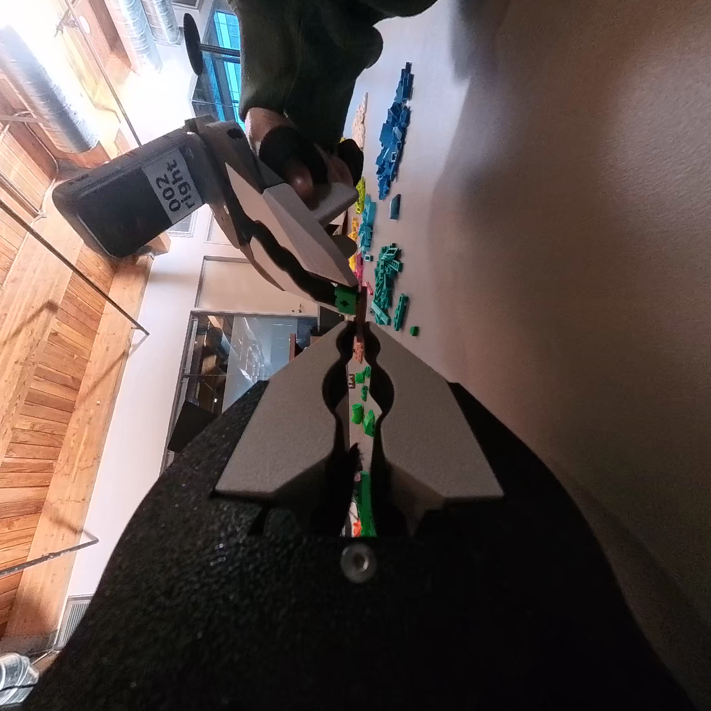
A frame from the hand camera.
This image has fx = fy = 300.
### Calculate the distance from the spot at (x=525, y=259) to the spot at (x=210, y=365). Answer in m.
Best guess: 4.513 m.

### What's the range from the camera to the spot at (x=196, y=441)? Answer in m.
Close to 0.075 m.

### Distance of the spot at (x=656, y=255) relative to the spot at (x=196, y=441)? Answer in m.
Somewhere around 0.119 m.

